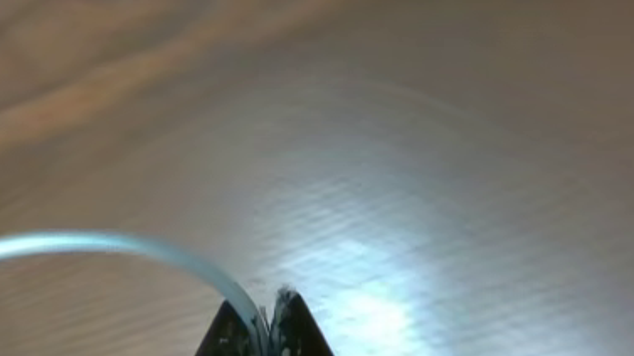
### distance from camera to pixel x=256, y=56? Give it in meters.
Approximately 0.185m

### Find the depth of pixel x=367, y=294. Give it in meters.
Approximately 0.205m

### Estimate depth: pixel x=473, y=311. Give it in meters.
Approximately 0.199m

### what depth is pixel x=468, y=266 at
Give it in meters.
Approximately 0.194m

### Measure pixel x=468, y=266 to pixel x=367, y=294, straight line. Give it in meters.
Approximately 0.037m

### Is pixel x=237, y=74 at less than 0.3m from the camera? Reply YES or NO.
YES

